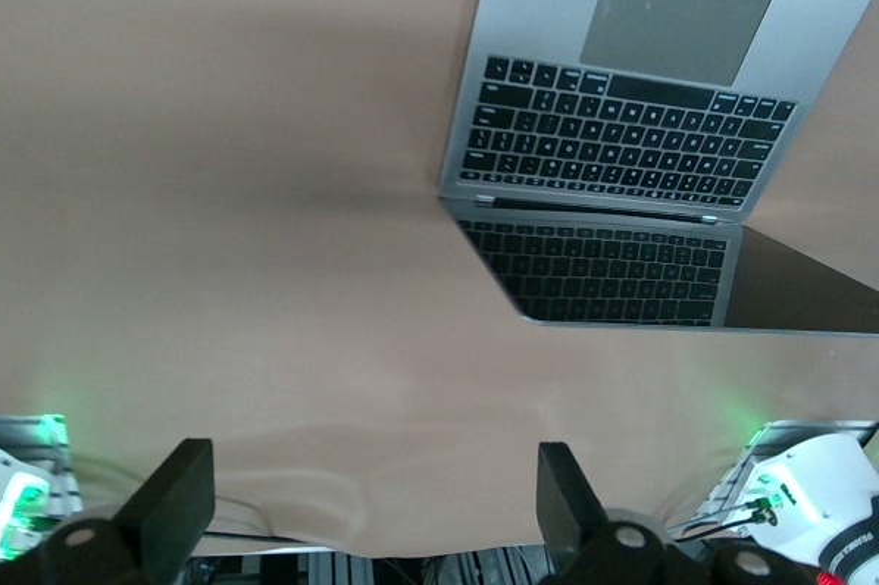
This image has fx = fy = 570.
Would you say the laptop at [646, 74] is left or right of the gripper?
Right.
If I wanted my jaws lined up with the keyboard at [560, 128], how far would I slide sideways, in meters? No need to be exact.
0.13 m to the right.
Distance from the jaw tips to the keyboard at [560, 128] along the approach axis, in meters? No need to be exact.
0.30 m.
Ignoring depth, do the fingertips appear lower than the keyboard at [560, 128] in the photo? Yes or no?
Yes.
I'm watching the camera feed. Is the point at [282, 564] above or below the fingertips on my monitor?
Below.
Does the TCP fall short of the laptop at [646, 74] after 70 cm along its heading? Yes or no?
No.
